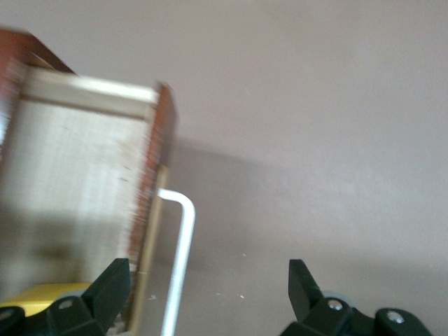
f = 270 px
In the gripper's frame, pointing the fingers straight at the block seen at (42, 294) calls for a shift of 14 centimetres left and 4 centimetres down.
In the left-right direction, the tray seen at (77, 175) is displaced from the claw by 13 centimetres left.
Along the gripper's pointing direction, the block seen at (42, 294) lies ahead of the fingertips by 5 centimetres.
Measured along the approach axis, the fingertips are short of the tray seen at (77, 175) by 9 centimetres.
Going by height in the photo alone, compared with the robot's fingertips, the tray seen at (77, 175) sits higher.
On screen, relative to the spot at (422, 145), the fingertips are lower.
